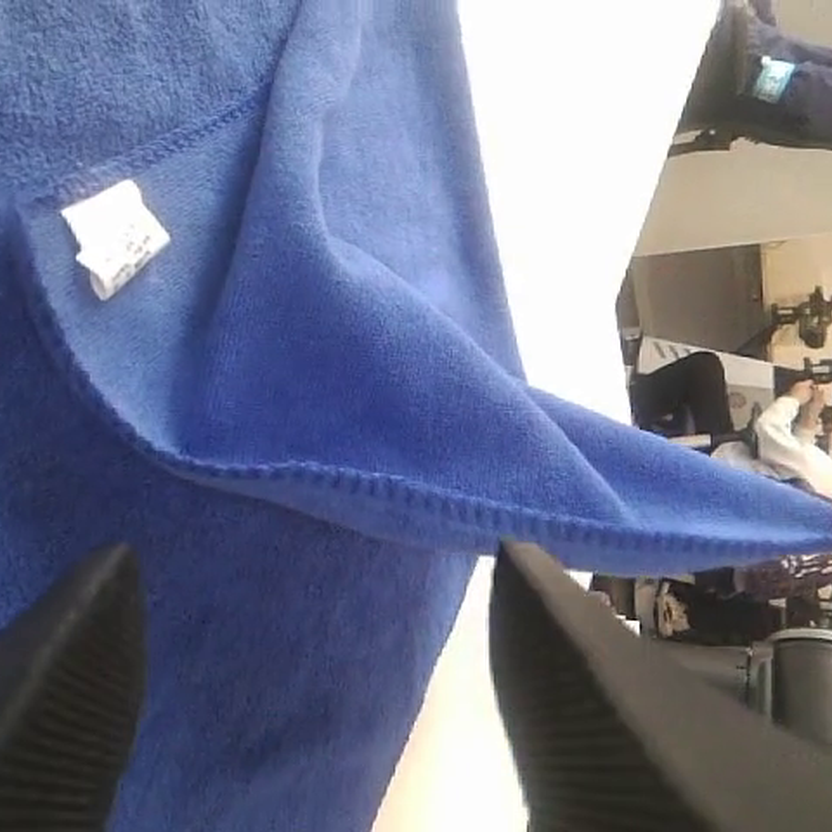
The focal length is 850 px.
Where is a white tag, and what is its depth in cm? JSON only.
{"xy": [120, 234], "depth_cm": 18.8}
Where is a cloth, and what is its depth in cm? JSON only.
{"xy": [297, 415], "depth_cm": 20.5}
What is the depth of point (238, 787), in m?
0.22
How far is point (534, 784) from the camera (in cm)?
10.2
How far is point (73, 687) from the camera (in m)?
0.09
